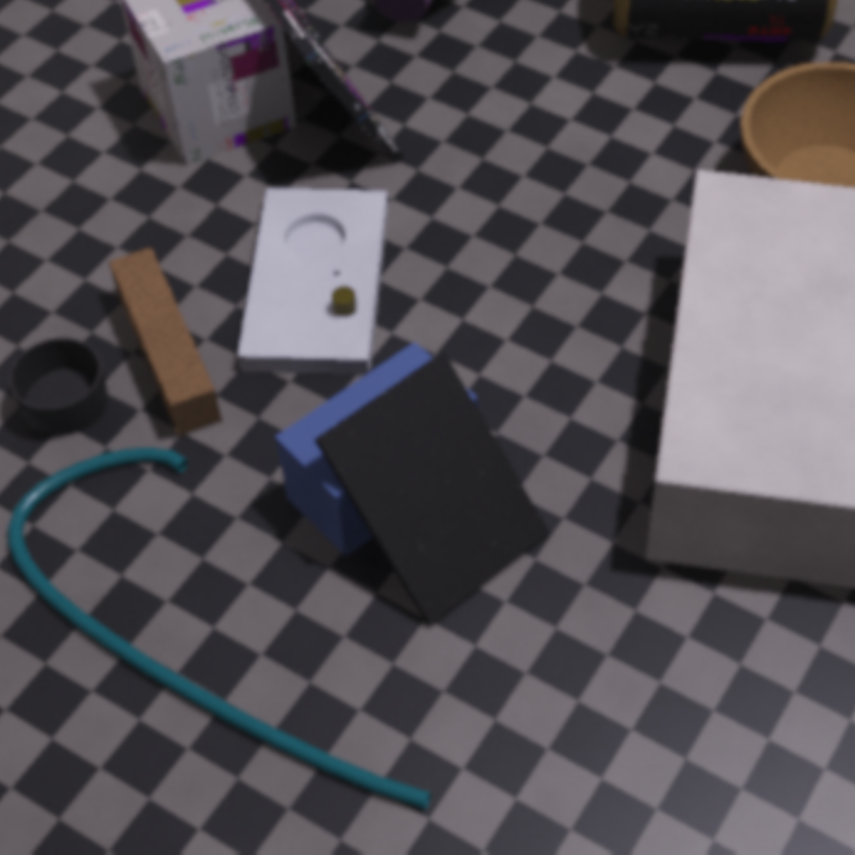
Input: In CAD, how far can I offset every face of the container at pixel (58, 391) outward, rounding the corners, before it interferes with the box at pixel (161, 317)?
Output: roughly 1.9cm
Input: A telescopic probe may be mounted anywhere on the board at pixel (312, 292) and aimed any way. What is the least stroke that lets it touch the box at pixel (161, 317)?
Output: roughly 1.7cm
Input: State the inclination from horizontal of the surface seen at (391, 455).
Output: roughly 43°
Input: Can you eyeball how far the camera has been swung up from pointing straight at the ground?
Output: roughly 36°
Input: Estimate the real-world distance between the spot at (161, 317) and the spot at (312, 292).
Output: roughly 6.9cm
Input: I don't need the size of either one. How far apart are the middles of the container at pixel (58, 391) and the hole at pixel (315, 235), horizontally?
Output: roughly 13.7cm
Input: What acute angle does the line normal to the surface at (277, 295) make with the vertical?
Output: roughly 0°
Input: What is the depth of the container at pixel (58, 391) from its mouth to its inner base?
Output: roughly 1.9cm
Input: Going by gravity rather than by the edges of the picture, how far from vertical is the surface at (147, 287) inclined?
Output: roughly 90°
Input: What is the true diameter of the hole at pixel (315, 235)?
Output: roughly 2.9cm
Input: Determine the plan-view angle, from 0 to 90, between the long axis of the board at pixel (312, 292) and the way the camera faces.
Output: roughly 7°
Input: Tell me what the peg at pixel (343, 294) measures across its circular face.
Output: roughly 1.1cm
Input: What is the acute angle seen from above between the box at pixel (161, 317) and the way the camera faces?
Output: roughly 20°
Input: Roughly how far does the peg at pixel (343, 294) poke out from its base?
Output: roughly 0.9cm
